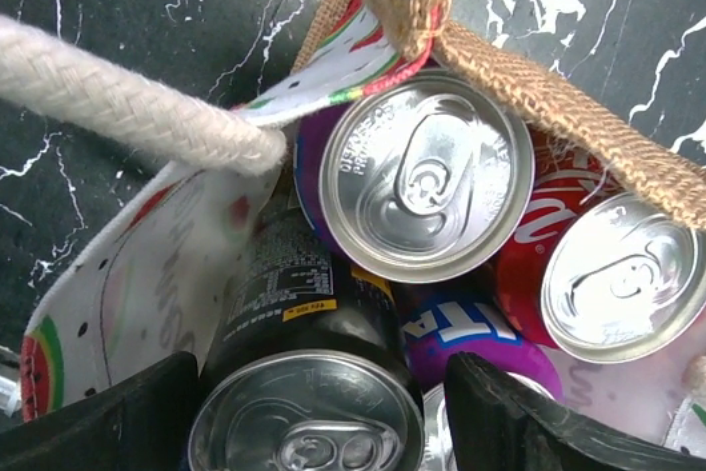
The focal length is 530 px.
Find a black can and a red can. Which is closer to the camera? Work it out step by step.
Black can: at (305, 443), depth ≈ 12.0 cm
Red can: at (572, 180), depth ≈ 14.3 cm
Comparison: 12.0 < 14.3
Closer to the camera: black can
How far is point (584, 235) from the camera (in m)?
0.138
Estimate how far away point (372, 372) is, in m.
0.115
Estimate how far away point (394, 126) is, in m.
0.121
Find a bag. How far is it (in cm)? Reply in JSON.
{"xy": [137, 298], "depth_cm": 15.5}
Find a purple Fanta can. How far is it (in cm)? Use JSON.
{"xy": [448, 318], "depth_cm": 17.6}
